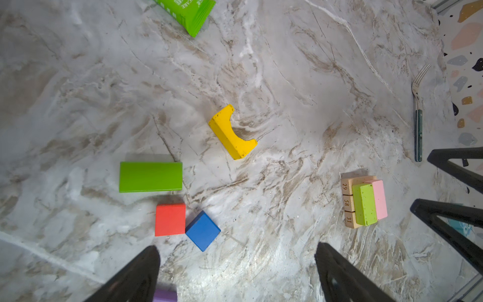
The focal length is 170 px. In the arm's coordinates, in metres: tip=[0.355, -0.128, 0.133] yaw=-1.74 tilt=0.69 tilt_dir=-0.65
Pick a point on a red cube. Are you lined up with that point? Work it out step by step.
Red cube: pixel (170, 213)
Where the gripper would land if lowered straight down: (202, 219)
Offset right in the picture ≈ -0.034 m
Offset up in the picture ≈ 0.008 m
Picture right, in the arm's axes = (cos(yaw), sin(yaw)) = (cos(-1.74), sin(-1.74)) = (-0.168, -0.986)
Picture up, in the arm's axes = (-sin(yaw), cos(yaw)) = (0.986, -0.168)
Move = offset right · picture right + offset up · picture up = -0.034 · (-0.168, -0.986) + 0.008 · (0.986, -0.168) = (0.014, 0.032) m
Target = tip + move = (0.355, -0.128) + (0.014, 0.032) = (0.369, -0.096) m
Distance to move = √(0.014² + 0.032²) = 0.035 m
Lined up (within 0.02 m)? 0.035 ≥ 0.02, so no
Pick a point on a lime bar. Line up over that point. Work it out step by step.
Lime bar: pixel (145, 176)
Where the gripper would land if lowered straight down: (202, 219)
Offset right in the picture ≈ -0.060 m
Offset up in the picture ≈ 0.044 m
Picture right, in the arm's axes = (cos(yaw), sin(yaw)) = (cos(-1.74), sin(-1.74)) = (-0.168, -0.986)
Picture up, in the arm's axes = (-sin(yaw), cos(yaw)) = (0.986, -0.168)
Move = offset right · picture right + offset up · picture up = -0.060 · (-0.168, -0.986) + 0.044 · (0.986, -0.168) = (0.053, 0.052) m
Target = tip + move = (0.355, -0.128) + (0.053, 0.052) = (0.408, -0.076) m
Distance to move = √(0.053² + 0.052²) = 0.074 m
Lined up before the move (within 0.02 m)? 0.074 ≥ 0.02, so no
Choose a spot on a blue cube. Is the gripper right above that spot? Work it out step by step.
Blue cube: pixel (203, 231)
Where the gripper would land if lowered straight down: (202, 219)
Offset right in the picture ≈ 0.002 m
Offset up in the picture ≈ -0.013 m
Picture right, in the arm's axes = (cos(yaw), sin(yaw)) = (cos(-1.74), sin(-1.74)) = (-0.168, -0.986)
Picture up, in the arm's axes = (-sin(yaw), cos(yaw)) = (0.986, -0.168)
Move = offset right · picture right + offset up · picture up = 0.002 · (-0.168, -0.986) + (-0.013) · (0.986, -0.168) = (-0.013, 0.000) m
Target = tip + move = (0.355, -0.128) + (-0.013, 0.000) = (0.342, -0.128) m
Distance to move = √((-0.013)² + 0.000²) = 0.013 m
Lined up (within 0.02 m)? 0.013 < 0.02, so yes
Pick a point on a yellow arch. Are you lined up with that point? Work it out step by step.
Yellow arch: pixel (239, 147)
Where the gripper would land if lowered straight down: (202, 219)
Offset right in the picture ≈ 0.039 m
Offset up in the picture ≈ 0.078 m
Picture right, in the arm's axes = (cos(yaw), sin(yaw)) = (cos(-1.74), sin(-1.74)) = (-0.168, -0.986)
Picture up, in the arm's axes = (-sin(yaw), cos(yaw)) = (0.986, -0.168)
Move = offset right · picture right + offset up · picture up = 0.039 · (-0.168, -0.986) + 0.078 · (0.986, -0.168) = (0.070, -0.052) m
Target = tip + move = (0.355, -0.128) + (0.070, -0.052) = (0.425, -0.180) m
Distance to move = √(0.070² + (-0.052)²) = 0.087 m
Lined up (within 0.02 m)? 0.087 ≥ 0.02, so no
